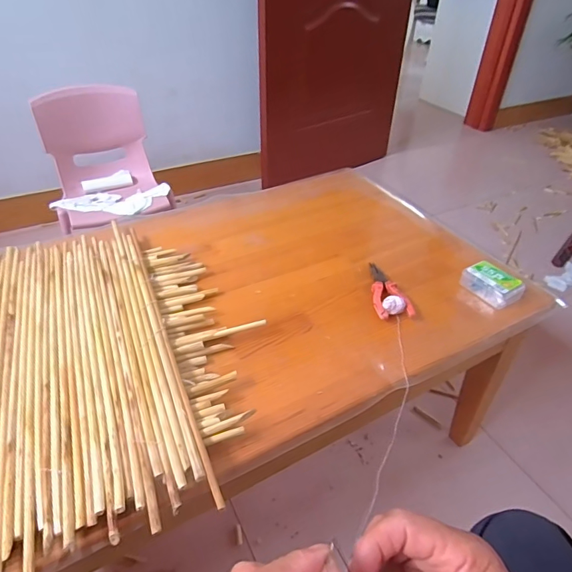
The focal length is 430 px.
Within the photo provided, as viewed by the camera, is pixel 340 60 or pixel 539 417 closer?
pixel 539 417

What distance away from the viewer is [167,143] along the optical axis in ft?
5.734

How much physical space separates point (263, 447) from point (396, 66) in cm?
173.3

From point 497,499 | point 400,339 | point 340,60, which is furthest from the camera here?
point 340,60

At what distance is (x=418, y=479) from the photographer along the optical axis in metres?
0.885

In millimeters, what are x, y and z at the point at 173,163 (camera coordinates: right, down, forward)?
(-468, -512, 1793)

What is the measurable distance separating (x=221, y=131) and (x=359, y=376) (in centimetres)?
143.7

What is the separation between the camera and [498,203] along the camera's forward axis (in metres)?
1.711

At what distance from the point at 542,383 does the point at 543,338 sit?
0.402 feet

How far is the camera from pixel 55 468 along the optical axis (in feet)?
1.478

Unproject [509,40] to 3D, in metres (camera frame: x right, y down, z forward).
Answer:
(1.022, -1.119, 1.962)

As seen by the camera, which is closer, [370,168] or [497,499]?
[497,499]

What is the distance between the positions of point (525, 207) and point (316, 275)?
132.6cm

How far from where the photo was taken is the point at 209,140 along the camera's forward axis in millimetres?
1773

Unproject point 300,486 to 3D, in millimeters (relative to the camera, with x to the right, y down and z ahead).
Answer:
(32, 425, 910)

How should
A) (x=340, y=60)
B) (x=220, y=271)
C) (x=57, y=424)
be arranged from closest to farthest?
(x=57, y=424), (x=220, y=271), (x=340, y=60)

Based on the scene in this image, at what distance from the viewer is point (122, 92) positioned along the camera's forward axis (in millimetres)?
1229

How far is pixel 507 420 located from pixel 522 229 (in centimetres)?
74.6

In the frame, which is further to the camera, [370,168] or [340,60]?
[370,168]

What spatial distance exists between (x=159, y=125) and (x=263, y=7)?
611 mm

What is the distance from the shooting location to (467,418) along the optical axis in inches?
35.87

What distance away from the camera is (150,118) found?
66.28 inches

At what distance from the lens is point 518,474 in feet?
2.965
